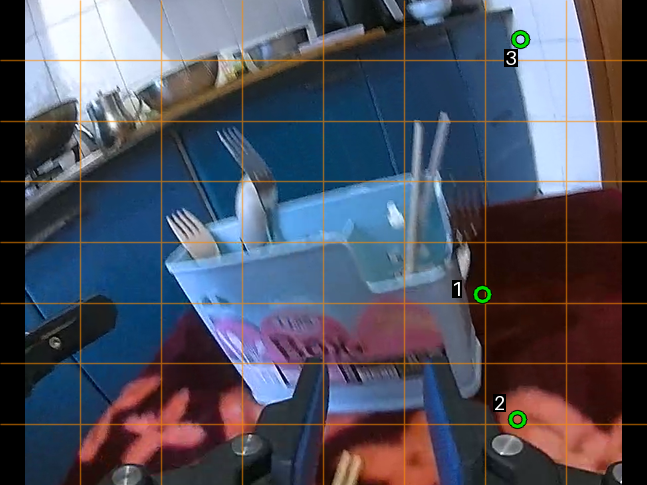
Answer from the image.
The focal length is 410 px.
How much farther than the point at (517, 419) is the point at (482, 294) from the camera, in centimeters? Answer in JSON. {"answer_cm": 12.1}
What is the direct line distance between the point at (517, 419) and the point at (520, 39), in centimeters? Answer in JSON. {"answer_cm": 148.4}
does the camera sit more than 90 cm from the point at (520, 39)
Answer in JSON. {"answer": true}
